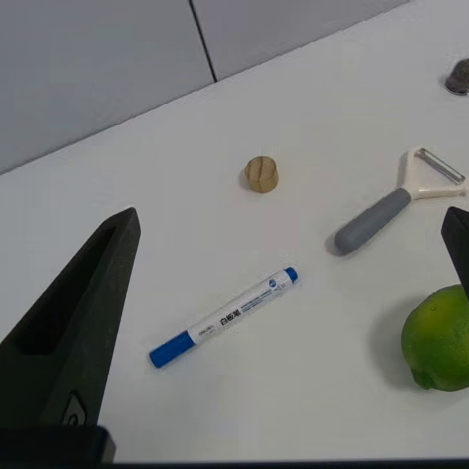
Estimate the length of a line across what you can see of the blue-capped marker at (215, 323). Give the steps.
Real span: about 14.5 cm
Opposite edges: (152, 363), (296, 272)
Apparent span = sqrt((296 - 152)^2 + (363 - 272)^2) = 170 px
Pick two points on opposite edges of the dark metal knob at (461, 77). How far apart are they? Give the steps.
Real span: about 3.6 cm
Opposite edges: (461, 60), (463, 95)
Apparent span = sqrt((463 - 461)^2 + (95 - 60)^2) = 35 px
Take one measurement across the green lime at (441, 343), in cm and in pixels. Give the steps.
Real span: about 6.3 cm
Opposite edges: (424, 300), (459, 388)
Apparent span = sqrt((459 - 424)^2 + (388 - 300)^2) = 95 px
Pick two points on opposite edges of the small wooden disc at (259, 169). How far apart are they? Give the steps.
Real span: about 3.7 cm
Opposite edges: (257, 157), (265, 192)
Apparent span = sqrt((265 - 257)^2 + (192 - 157)^2) = 36 px
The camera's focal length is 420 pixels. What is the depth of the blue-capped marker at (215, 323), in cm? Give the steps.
Distance from the camera = focal length * real span / apparent span = 420 * 14.5 / 170 = 35.8 cm
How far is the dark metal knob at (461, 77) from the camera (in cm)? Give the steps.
Distance from the camera = focal length * real span / apparent span = 420 * 3.6 / 35 = 43.2 cm
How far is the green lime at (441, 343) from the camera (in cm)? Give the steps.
Distance from the camera = focal length * real span / apparent span = 420 * 6.3 / 95 = 27.9 cm
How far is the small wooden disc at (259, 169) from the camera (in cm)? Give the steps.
Distance from the camera = focal length * real span / apparent span = 420 * 3.7 / 36 = 43.2 cm
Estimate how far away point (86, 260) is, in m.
0.098
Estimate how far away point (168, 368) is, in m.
0.362
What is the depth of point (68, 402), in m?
0.075
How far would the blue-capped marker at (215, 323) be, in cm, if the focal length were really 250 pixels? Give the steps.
Distance from the camera = focal length * real span / apparent span = 250 * 14.5 / 170 = 21.3 cm
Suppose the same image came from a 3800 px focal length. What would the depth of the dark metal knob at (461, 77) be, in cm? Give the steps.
Distance from the camera = focal length * real span / apparent span = 3800 * 3.6 / 35 = 390.9 cm
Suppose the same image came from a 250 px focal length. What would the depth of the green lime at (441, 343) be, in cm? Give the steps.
Distance from the camera = focal length * real span / apparent span = 250 * 6.3 / 95 = 16.6 cm
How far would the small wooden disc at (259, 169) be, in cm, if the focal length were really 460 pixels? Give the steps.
Distance from the camera = focal length * real span / apparent span = 460 * 3.7 / 36 = 47.3 cm
